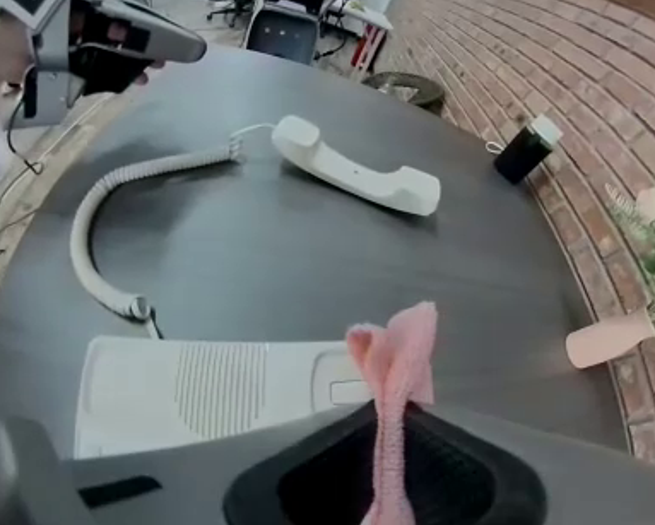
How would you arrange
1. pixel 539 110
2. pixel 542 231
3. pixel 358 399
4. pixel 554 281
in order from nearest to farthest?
pixel 358 399 → pixel 554 281 → pixel 542 231 → pixel 539 110

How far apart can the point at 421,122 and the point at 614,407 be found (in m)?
0.661

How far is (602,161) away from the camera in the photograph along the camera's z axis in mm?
317

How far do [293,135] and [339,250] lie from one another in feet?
0.429

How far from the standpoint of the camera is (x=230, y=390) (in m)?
0.128

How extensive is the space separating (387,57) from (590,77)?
2284 millimetres

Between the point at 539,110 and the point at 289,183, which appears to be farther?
the point at 539,110

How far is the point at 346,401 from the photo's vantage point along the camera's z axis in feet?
0.408

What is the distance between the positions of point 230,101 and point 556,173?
676mm

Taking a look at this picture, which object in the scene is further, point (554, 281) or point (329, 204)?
point (554, 281)

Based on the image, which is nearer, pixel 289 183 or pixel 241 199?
pixel 241 199

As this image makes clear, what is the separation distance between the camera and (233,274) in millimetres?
213

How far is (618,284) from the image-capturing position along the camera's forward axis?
0.900 feet

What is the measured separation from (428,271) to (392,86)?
48.45 inches

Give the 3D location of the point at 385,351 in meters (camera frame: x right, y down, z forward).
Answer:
(0.025, 0.040, 0.109)

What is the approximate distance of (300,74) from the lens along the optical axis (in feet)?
1.447

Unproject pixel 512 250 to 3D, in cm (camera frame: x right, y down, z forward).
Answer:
(28.8, -2.2, 33.6)

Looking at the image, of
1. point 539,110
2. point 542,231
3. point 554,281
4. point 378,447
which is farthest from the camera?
point 539,110

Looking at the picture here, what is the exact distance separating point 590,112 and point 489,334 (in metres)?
0.595

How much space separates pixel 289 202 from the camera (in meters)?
0.268

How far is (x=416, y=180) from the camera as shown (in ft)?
0.905

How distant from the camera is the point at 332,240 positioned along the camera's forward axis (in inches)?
10.08

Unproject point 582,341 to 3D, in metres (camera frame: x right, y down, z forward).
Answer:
(0.351, 0.112, 0.237)
